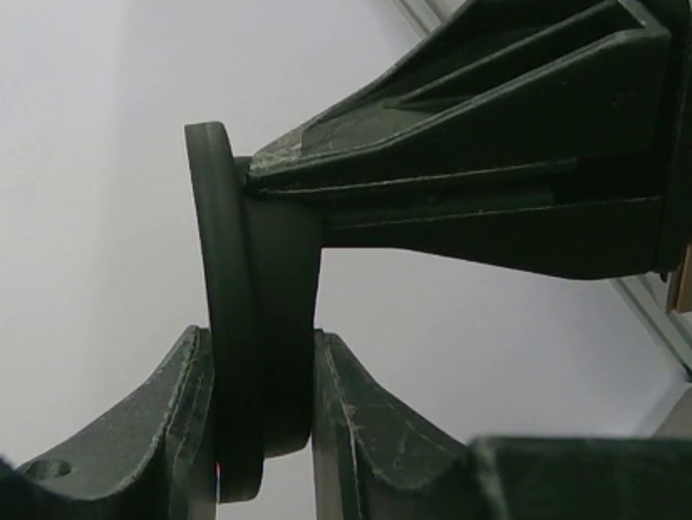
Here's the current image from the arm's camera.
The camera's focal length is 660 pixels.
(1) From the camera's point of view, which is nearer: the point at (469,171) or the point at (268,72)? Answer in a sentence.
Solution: That's the point at (469,171).
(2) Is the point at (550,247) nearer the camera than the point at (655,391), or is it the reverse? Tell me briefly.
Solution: the point at (550,247)
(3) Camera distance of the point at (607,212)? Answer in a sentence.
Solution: Its depth is about 132 millimetres.
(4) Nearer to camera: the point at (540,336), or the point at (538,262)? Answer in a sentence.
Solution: The nearer one is the point at (538,262).
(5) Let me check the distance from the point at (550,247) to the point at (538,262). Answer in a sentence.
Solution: The distance is about 4 millimetres.
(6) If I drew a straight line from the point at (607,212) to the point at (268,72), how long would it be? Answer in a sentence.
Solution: It's about 543 millimetres.
